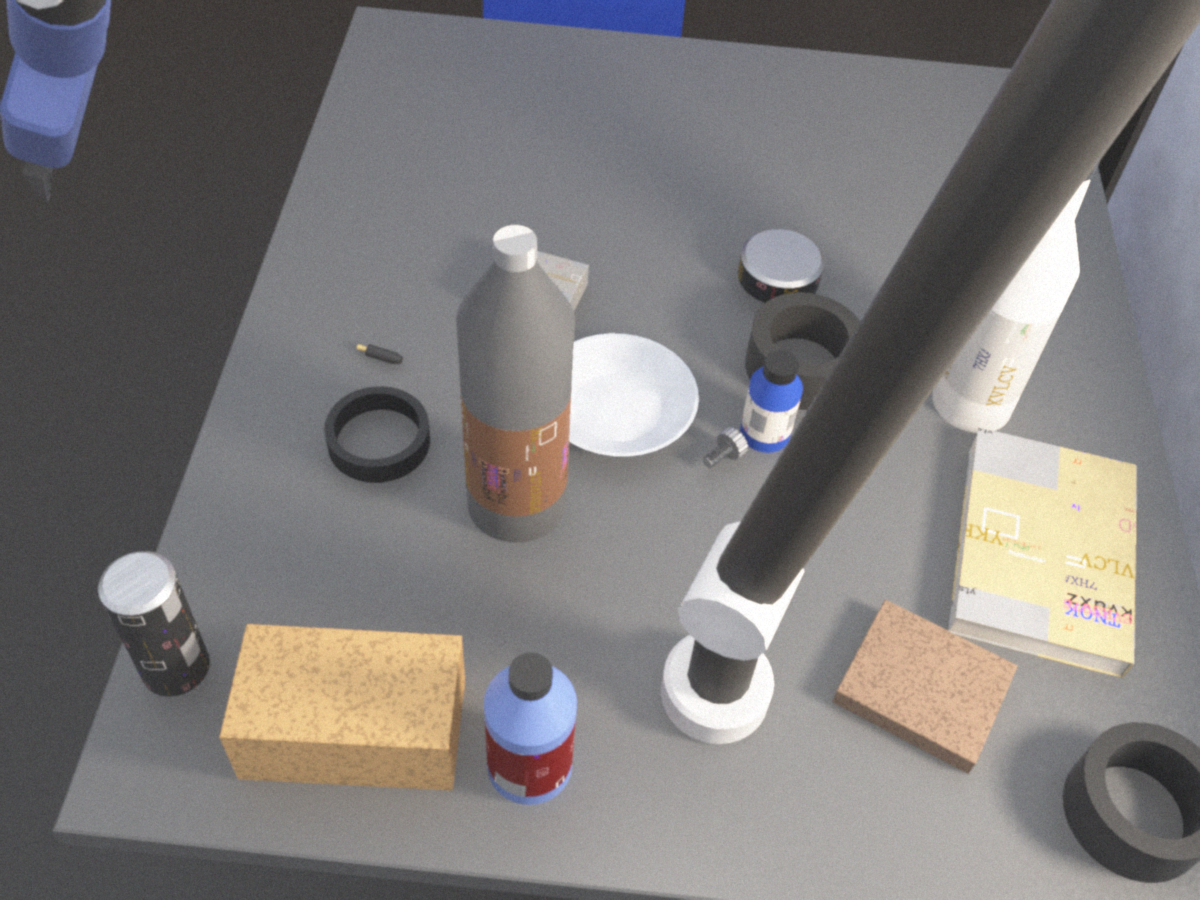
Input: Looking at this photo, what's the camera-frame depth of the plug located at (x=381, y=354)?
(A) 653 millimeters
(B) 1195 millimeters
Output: (B) 1195 millimeters
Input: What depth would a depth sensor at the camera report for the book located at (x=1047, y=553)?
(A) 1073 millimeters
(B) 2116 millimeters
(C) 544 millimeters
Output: (A) 1073 millimeters
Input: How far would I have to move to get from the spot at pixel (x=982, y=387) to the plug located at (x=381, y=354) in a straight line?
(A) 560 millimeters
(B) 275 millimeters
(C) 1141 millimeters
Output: (A) 560 millimeters
